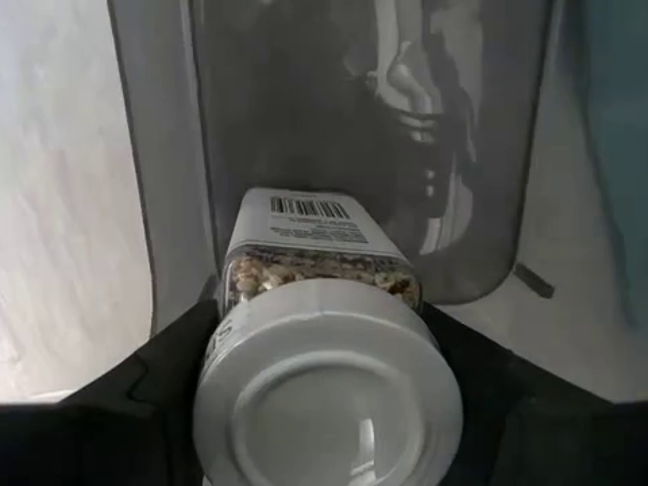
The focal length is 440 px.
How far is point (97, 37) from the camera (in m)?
0.15
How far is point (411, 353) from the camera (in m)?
0.07
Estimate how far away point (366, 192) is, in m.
0.16
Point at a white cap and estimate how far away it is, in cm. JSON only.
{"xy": [328, 404], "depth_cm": 6.7}
